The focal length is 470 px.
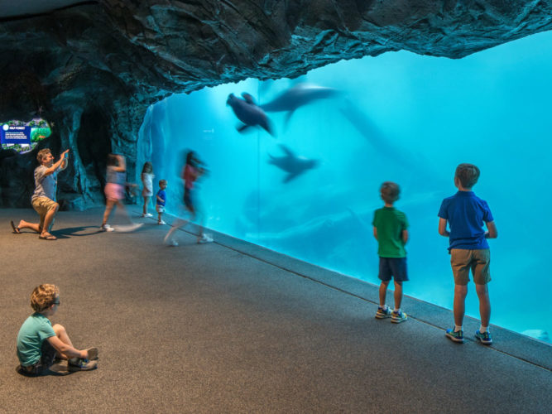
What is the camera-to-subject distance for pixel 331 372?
3.53 m

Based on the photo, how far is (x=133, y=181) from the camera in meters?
13.4

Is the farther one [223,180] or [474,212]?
[223,180]

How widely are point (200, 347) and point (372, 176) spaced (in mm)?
7515

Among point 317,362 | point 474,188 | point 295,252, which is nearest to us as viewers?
point 317,362

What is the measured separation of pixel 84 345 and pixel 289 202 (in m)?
8.11

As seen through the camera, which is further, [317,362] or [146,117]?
[146,117]

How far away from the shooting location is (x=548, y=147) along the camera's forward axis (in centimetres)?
860

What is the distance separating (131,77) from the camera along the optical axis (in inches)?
413

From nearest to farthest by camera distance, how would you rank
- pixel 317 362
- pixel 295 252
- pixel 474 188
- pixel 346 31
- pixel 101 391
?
1. pixel 101 391
2. pixel 317 362
3. pixel 346 31
4. pixel 474 188
5. pixel 295 252

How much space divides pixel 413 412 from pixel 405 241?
5.93 feet

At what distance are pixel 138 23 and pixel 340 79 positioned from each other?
428 cm

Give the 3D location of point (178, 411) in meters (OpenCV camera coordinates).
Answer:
(-0.60, 1.26, 2.85)

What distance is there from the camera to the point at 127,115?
12454 mm

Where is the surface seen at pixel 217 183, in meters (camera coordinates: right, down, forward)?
(-1.94, -0.77, 15.25)

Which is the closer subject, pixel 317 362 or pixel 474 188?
pixel 317 362

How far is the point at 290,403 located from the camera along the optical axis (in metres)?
3.03

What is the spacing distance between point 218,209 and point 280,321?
1065 centimetres

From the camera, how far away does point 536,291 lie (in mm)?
8898

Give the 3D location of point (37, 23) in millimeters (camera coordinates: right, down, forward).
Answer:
(-5330, -4115, 9963)

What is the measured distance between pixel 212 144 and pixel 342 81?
20.8 ft

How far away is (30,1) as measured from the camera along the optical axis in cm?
852

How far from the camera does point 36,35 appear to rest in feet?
33.9
